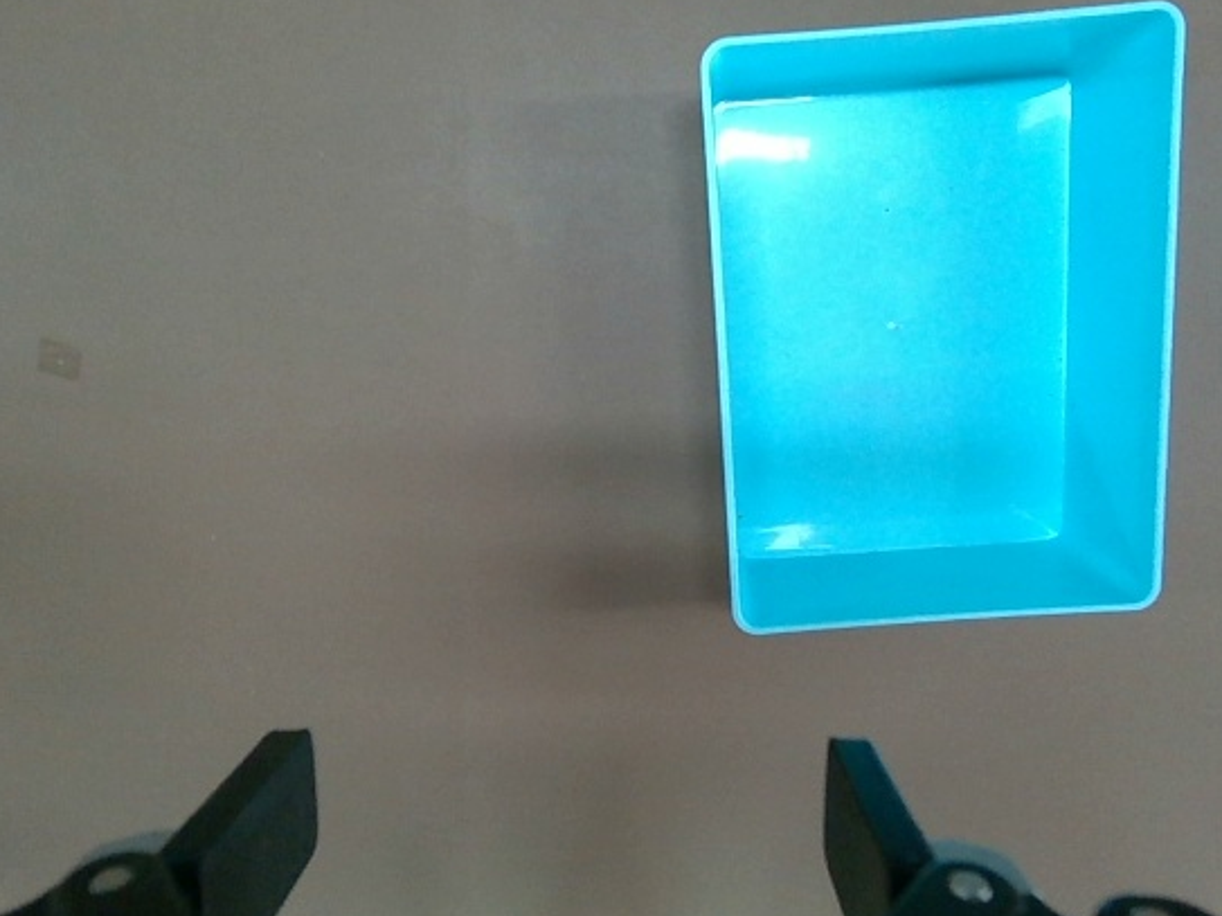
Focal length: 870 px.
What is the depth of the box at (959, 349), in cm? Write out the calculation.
Real span ≈ 32.3 cm
Edge pixels: (940, 23), (975, 617)
Span in the image = √((975 - 940)² + (617 - 23)²) = 595 px
Depth = focal length · real span / span in the image = 870 · 32.3 / 595 = 47.2 cm
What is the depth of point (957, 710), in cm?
60.9
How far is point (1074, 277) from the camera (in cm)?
54.4
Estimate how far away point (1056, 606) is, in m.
0.496
